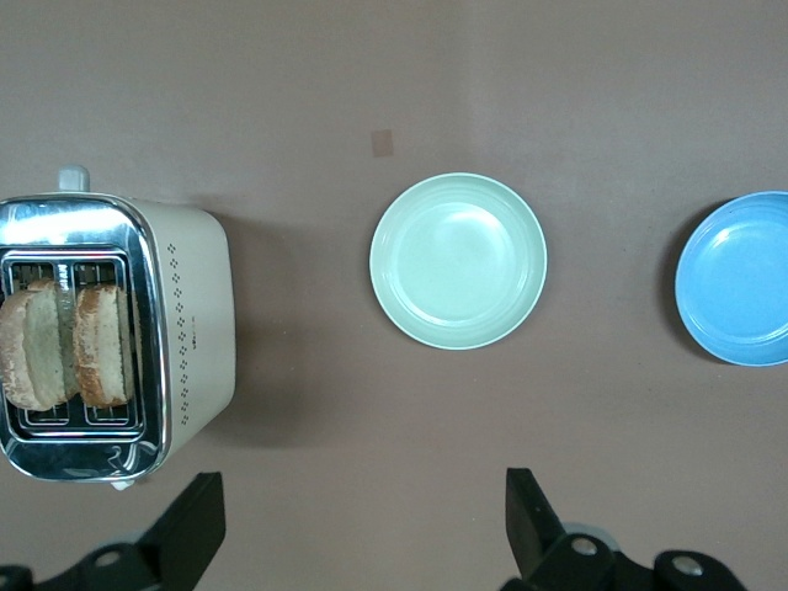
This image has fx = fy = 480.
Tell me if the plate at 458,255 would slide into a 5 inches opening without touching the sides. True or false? False.
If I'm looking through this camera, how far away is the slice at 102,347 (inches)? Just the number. 14.3
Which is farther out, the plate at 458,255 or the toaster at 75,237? plate
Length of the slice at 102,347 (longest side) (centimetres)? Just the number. 9.6
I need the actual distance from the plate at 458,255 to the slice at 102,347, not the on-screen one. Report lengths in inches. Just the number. 14.3
